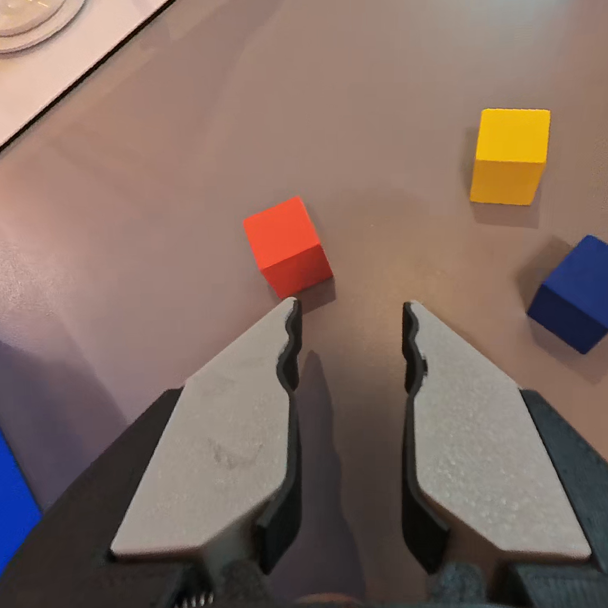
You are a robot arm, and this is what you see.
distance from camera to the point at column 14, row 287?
Somewhere near 23.1 centimetres.
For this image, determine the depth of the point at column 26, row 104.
Depth: 28.6 centimetres.
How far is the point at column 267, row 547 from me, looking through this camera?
Roughly 7.0 centimetres.
